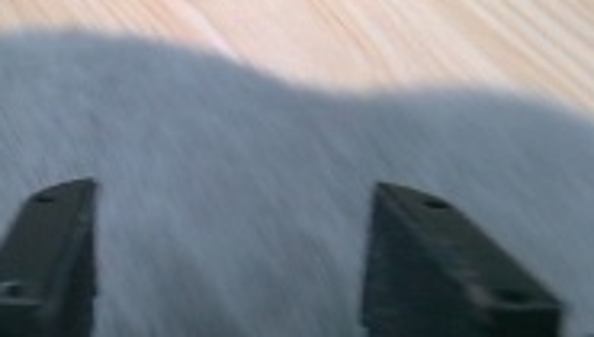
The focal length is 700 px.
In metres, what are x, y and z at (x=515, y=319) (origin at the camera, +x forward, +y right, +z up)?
(0.073, 0.021, -0.015)

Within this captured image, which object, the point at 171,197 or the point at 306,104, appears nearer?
the point at 171,197

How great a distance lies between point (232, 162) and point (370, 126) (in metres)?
0.034

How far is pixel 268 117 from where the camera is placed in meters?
0.168

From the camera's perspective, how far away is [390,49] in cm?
19.2

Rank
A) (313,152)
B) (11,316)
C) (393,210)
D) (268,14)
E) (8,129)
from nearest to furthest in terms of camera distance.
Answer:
(11,316), (393,210), (8,129), (313,152), (268,14)

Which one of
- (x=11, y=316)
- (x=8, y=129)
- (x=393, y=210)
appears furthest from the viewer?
(x=8, y=129)

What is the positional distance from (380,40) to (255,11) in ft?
0.114

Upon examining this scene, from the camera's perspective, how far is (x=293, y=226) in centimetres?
14.9

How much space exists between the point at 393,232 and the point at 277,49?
4.03 inches

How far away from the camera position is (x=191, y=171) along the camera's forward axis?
6.16 inches

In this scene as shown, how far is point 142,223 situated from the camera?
0.142 m

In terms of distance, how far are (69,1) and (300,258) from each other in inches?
4.19

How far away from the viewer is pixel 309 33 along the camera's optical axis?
193 millimetres

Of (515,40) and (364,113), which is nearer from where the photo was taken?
(364,113)

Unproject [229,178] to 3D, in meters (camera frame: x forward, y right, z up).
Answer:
(0.158, -0.016, -0.002)

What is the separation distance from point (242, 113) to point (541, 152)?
0.069 m

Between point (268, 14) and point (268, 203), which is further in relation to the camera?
point (268, 14)

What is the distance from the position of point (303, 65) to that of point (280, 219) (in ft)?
0.176

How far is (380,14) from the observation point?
0.650ft

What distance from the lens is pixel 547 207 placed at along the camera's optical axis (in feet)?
0.532

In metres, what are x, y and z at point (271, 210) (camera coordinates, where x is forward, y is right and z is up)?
(0.151, -0.006, -0.009)

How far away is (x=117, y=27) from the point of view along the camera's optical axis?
190 mm
